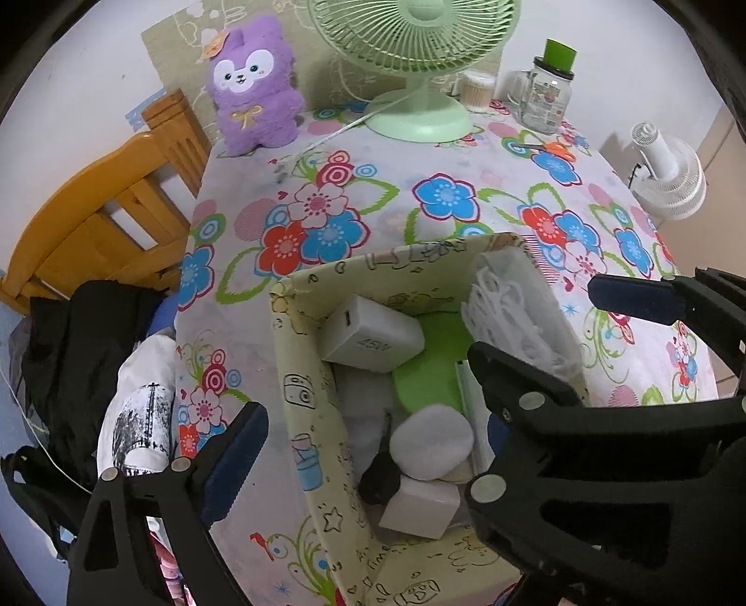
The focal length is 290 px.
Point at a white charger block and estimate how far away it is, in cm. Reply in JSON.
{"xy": [366, 335], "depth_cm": 16.9}
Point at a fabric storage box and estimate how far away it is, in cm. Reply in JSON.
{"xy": [420, 278], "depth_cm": 17.9}
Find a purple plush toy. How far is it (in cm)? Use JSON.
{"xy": [257, 104], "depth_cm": 28.2}
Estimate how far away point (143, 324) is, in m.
0.557
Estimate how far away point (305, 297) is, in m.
0.163
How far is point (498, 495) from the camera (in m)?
0.047
